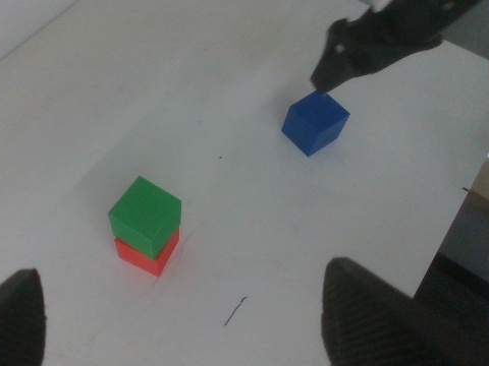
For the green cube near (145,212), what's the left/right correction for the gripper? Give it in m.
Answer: left by 0.027
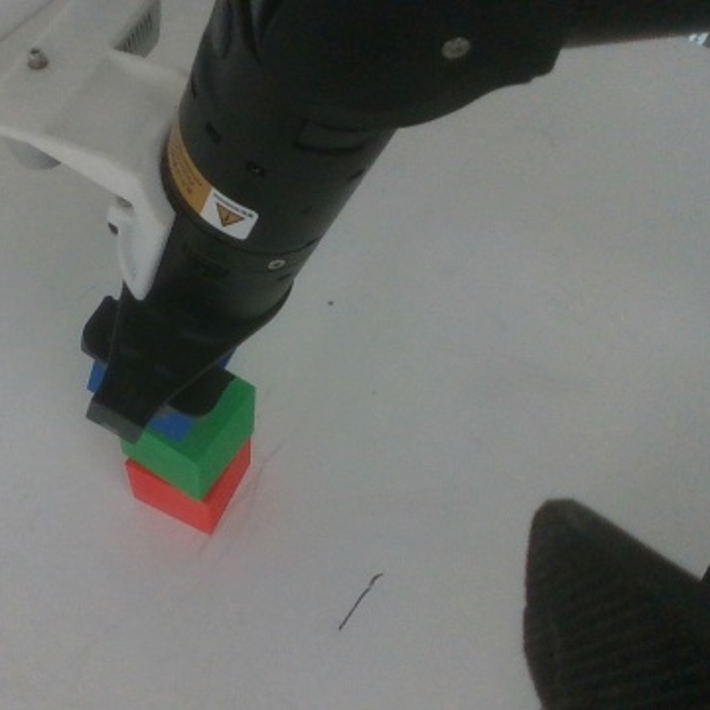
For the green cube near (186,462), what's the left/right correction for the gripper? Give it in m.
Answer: left by 0.026
